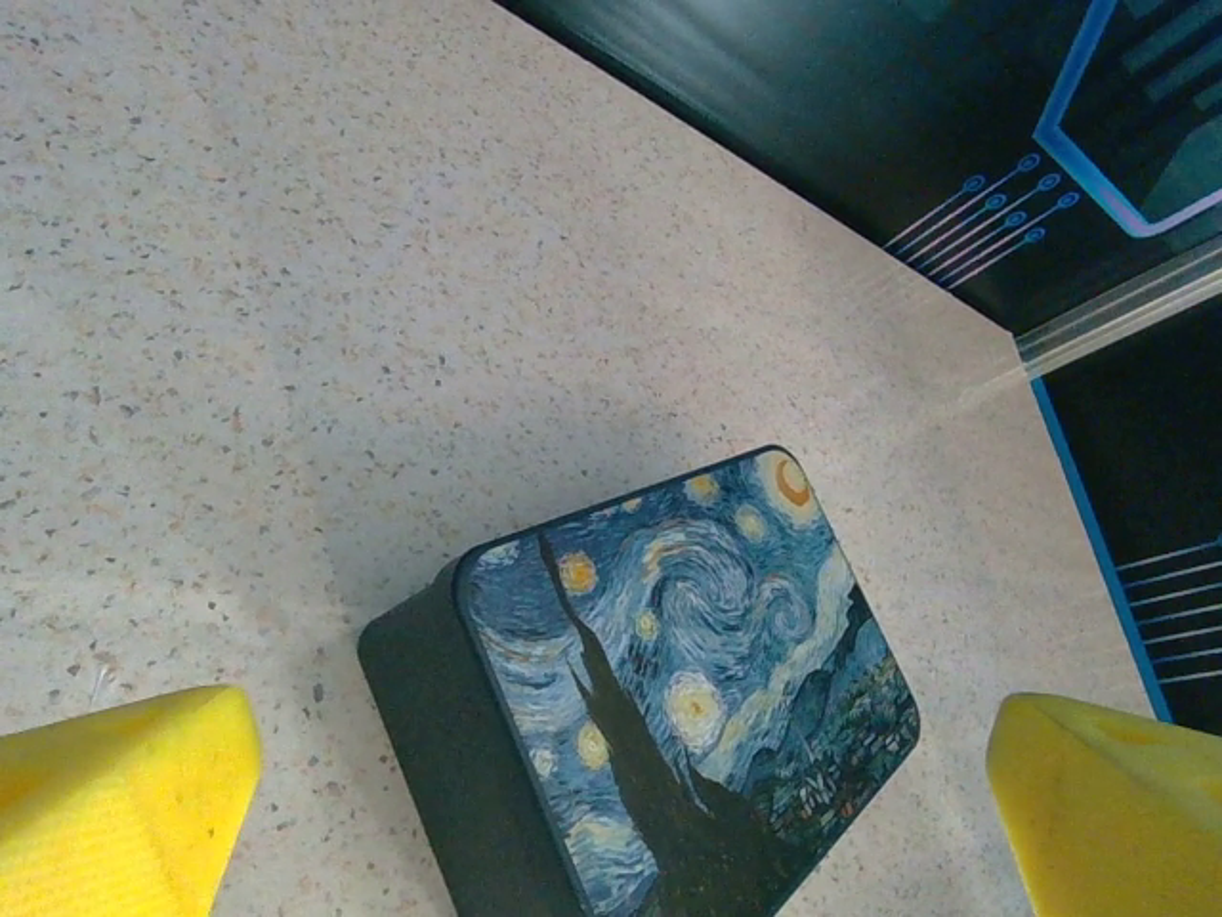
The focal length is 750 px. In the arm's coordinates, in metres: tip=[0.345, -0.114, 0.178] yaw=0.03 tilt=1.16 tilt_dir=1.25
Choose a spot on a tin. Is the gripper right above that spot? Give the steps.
Tin: at (688, 707)
Spot straight below the gripper: (247, 830)
Gap right in the picture ≈ 0.096 m
Gap up in the picture ≈ 0.035 m
Picture right, in the arm's axes = (cos(yaw), sin(yaw)) = (cos(0.03), sin(0.03)) = (1.000, 0.030)
Picture up, in the arm's axes = (-sin(yaw), cos(yaw)) = (-0.030, 1.000)
Move = gap right × picture right + gap up × picture up = 0.096 × (1.000, 0.030) + 0.035 × (-0.030, 1.000) = (0.095, 0.038) m
Target = tip + move = (0.345, -0.114) + (0.095, 0.038) = (0.440, -0.076) m
Length of the move = √(0.095² + 0.038²) = 0.102 m
Lined up (within 0.02 m)? 0.102 ≥ 0.02, so no
